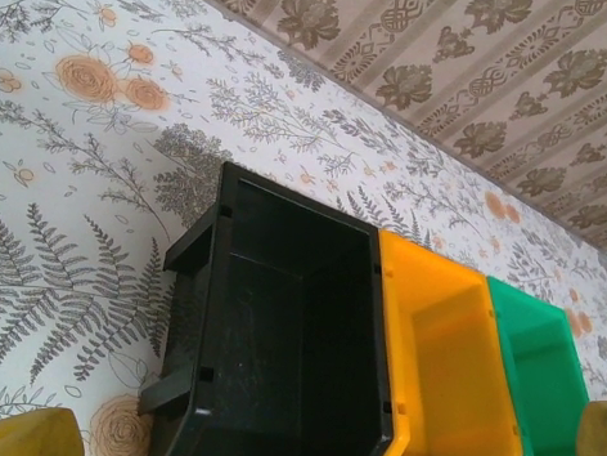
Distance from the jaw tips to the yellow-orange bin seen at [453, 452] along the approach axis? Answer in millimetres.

~199 mm

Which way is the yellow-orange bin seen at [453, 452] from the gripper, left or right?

right

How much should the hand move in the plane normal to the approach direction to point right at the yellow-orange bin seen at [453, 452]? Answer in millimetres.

right 98 mm, down 231 mm

